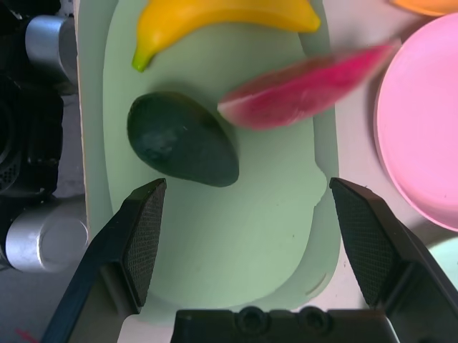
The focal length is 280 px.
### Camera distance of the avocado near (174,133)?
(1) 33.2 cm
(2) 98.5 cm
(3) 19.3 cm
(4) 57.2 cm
(3)

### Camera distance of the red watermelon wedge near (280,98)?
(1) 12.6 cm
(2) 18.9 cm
(2)

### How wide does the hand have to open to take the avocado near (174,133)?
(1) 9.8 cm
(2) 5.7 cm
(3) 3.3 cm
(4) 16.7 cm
(2)

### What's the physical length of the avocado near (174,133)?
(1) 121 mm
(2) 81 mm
(2)

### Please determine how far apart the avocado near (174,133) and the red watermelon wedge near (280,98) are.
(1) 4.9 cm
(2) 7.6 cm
(2)

